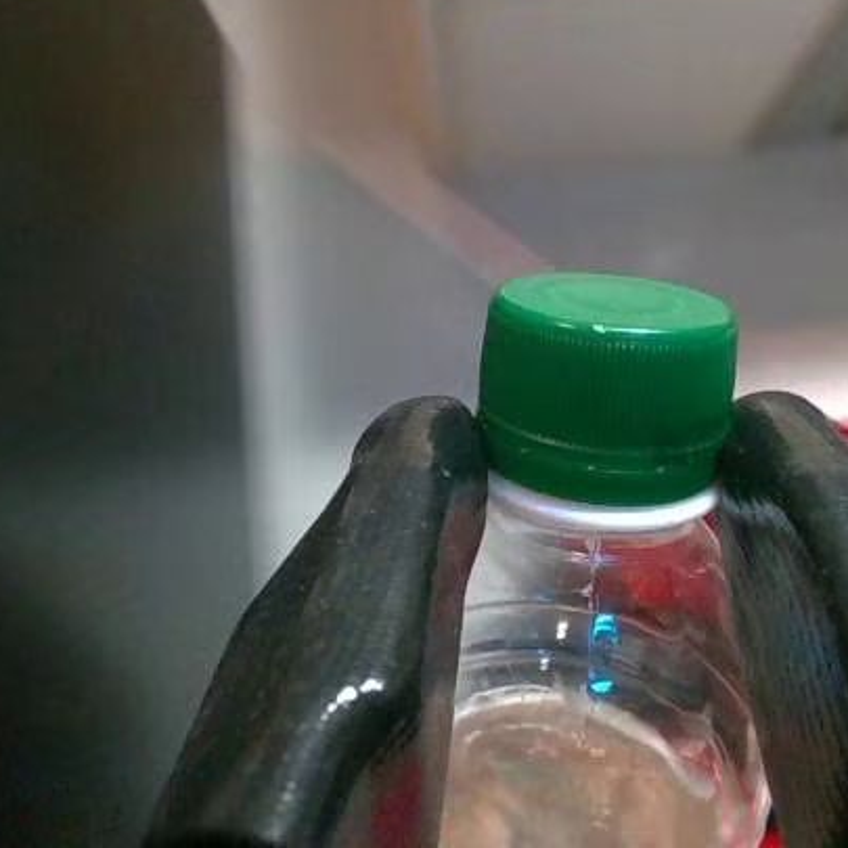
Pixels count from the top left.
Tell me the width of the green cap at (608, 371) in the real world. approximately 0.026 metres
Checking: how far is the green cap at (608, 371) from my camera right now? approximately 0.084 metres
